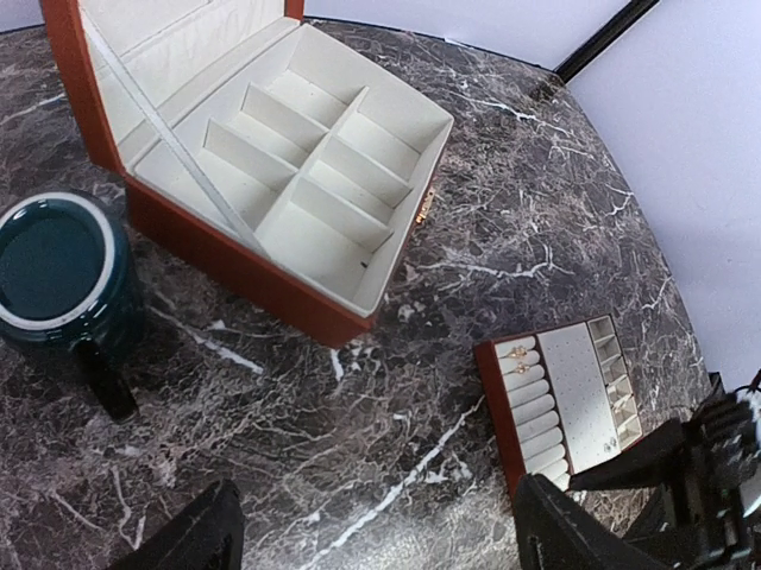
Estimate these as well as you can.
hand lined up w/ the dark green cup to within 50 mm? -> No.
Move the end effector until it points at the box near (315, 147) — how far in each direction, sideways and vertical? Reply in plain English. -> The sideways and vertical offset from the gripper's axis to the box near (315, 147) is 45 mm left and 63 mm up.
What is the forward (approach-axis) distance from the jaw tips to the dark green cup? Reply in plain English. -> Along the tool axis, the dark green cup sits beyond the tool tip by 62 mm.
